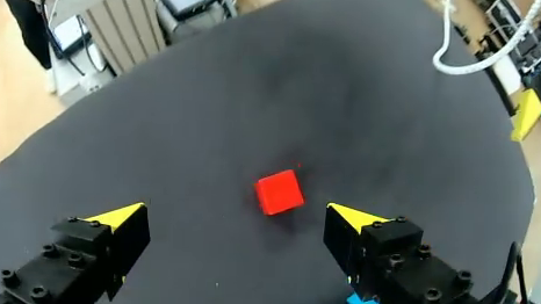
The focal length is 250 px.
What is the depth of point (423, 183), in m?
0.231
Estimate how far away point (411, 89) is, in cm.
27.8
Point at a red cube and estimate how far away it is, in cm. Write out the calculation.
Location: (278, 190)
Edges: (259, 199), (299, 186)
Span in the image = sqrt((299 - 259)^2 + (199 - 186)^2) = 42 px
Physical span: about 3.4 cm
Depth = focal length * physical span / span in the image = 250 * 3.4 / 42 = 20.2 cm
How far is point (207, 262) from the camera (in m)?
0.191
